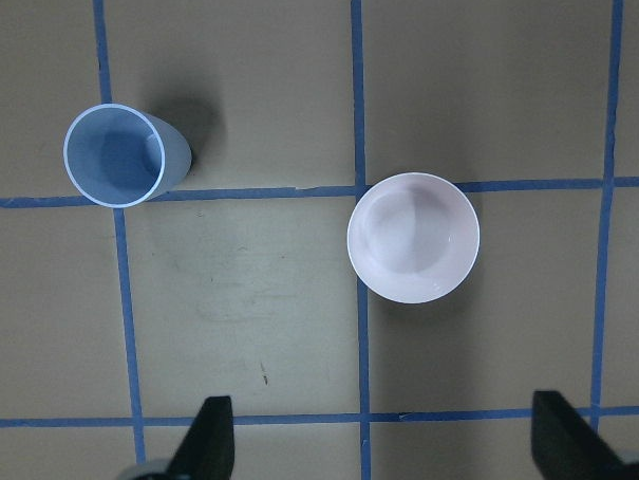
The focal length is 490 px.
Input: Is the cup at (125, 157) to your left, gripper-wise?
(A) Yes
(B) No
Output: A
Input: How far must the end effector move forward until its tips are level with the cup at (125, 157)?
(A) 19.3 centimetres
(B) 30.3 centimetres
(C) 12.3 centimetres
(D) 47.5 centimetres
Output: B
